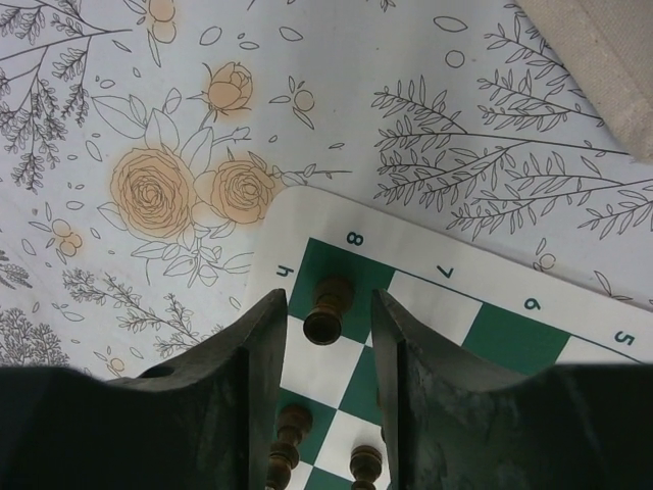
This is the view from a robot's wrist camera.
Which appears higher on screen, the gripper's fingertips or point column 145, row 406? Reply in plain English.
The gripper's fingertips are higher in the photo.
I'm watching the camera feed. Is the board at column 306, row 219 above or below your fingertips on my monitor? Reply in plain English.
The board at column 306, row 219 appears above the fingertips in the image.
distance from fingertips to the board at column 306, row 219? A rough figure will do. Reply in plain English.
From the fingertips, the distance to the board at column 306, row 219 comes to 3 centimeters.
